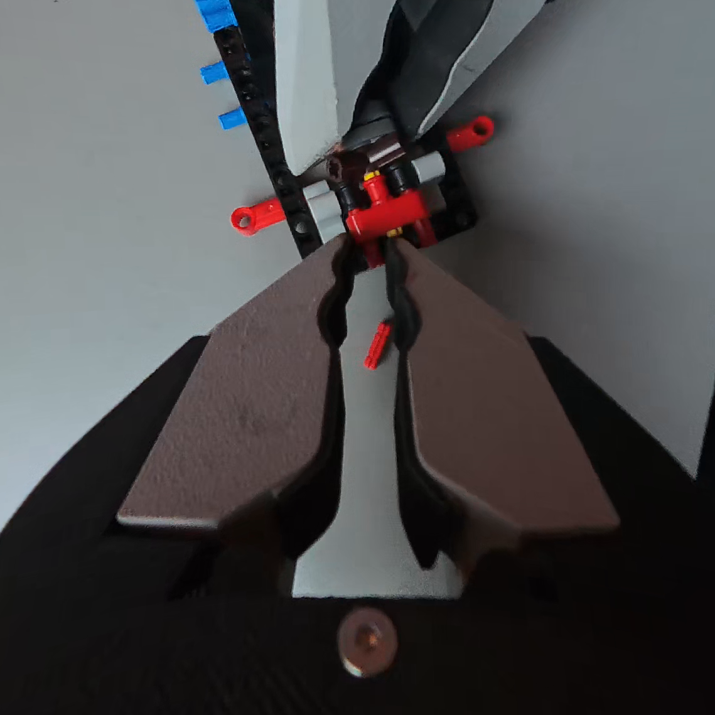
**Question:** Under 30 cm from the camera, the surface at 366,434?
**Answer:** yes

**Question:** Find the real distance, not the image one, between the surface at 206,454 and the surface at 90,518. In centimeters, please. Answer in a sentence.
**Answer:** The estimated distance from the surface at 90,518 to the surface at 206,454 is 1.6 cm.

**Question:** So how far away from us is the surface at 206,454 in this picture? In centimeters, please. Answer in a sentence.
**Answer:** The z-distance from the camera to the surface at 206,454 is 7.7 cm.

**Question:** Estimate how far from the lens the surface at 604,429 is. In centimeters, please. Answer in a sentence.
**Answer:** Along the camera's viewing axis, the surface at 604,429 is 7.8 cm out.

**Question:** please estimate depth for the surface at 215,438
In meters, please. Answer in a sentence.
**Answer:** From the viewpoint of this photo, the surface at 215,438 is 0.079 m away.

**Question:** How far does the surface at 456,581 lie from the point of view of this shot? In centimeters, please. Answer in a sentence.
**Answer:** The z-distance from the camera to the surface at 456,581 is 17.6 cm.

